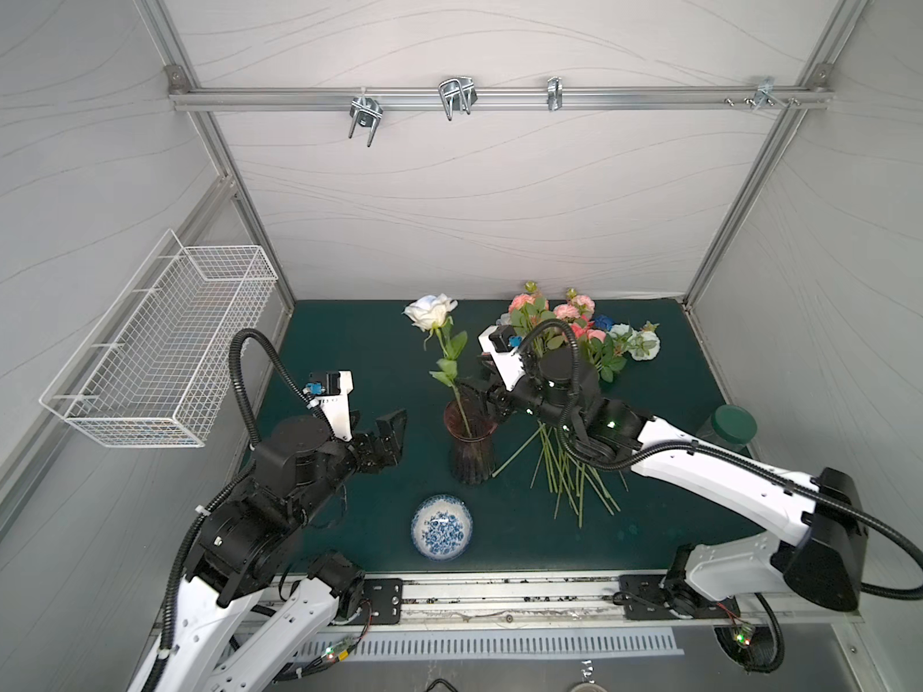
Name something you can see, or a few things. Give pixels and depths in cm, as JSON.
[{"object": "aluminium crossbar rail", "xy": [179, 98], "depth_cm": 79.2}, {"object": "blue white porcelain bowl", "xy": [442, 525], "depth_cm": 83.1}, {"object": "white wire basket", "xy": [158, 378], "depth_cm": 68.5}]
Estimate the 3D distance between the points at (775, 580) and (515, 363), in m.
0.405
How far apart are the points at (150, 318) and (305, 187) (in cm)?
46.6
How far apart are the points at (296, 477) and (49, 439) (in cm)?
35.6
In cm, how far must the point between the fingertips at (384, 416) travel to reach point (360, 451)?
10.2
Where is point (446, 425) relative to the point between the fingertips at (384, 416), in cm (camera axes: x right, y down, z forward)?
8.9, 3.3, 9.2
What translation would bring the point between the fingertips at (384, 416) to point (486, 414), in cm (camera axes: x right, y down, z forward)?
15.7, -0.4, -1.1
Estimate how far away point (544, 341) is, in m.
1.072
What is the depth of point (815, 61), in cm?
79.6
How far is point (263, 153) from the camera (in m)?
0.937
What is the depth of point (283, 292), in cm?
121.4
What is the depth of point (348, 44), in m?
0.779
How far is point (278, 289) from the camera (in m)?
1.208
